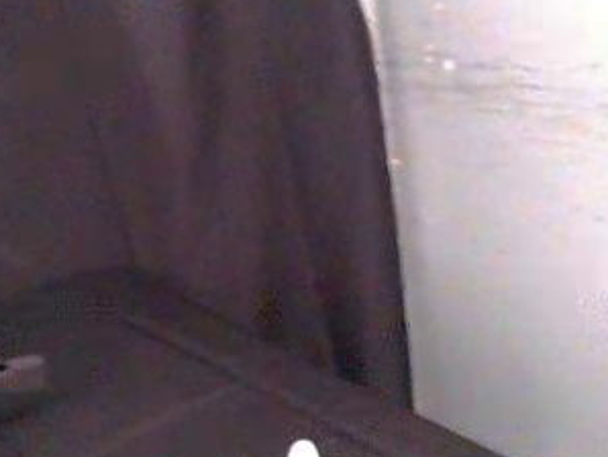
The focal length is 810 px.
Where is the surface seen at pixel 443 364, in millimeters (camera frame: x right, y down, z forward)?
(166, 162, 988)

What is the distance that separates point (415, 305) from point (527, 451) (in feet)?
0.673

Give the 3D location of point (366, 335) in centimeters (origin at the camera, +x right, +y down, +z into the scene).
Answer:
(7.3, 12.7, 97.5)

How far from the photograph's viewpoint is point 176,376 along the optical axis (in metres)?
0.658

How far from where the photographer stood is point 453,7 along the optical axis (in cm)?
80.5

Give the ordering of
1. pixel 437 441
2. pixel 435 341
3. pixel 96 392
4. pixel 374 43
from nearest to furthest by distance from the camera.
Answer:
pixel 437 441 < pixel 96 392 < pixel 374 43 < pixel 435 341

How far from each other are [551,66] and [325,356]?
43.9cm

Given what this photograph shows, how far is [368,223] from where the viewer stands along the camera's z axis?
0.925 m

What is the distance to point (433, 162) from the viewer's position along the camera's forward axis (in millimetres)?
895

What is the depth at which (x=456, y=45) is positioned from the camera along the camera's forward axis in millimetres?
820

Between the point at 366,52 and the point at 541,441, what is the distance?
46.7 cm

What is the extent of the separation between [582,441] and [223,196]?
0.462 meters

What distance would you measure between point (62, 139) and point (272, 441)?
1.477 feet

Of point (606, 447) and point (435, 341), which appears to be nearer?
point (606, 447)

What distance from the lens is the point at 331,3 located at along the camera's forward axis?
33.62 inches

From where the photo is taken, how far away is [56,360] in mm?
714

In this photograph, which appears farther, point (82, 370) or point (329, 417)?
point (82, 370)

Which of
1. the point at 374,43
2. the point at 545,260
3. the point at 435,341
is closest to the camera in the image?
the point at 545,260

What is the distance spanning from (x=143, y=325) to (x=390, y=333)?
33.8 cm

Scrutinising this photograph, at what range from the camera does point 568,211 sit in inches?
30.82

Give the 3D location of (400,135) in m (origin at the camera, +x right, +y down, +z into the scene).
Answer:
(0.109, -0.106, 0.919)

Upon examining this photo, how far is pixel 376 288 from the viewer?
37.48 inches

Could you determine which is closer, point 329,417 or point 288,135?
point 329,417
